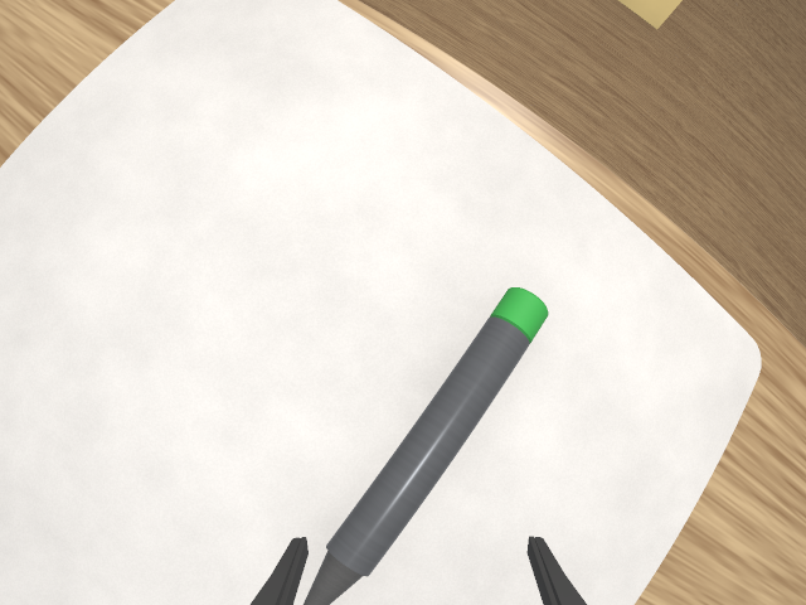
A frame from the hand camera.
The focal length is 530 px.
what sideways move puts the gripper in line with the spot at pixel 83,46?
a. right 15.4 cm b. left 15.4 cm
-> b.
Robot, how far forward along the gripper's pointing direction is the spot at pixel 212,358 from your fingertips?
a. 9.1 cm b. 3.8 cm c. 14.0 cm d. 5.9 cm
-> d.
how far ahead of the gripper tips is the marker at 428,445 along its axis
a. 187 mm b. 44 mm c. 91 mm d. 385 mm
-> b.
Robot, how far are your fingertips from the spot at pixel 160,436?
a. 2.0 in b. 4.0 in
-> b.
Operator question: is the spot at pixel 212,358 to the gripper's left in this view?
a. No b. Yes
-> b.
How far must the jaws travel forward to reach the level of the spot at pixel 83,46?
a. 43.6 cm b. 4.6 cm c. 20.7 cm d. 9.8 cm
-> d.
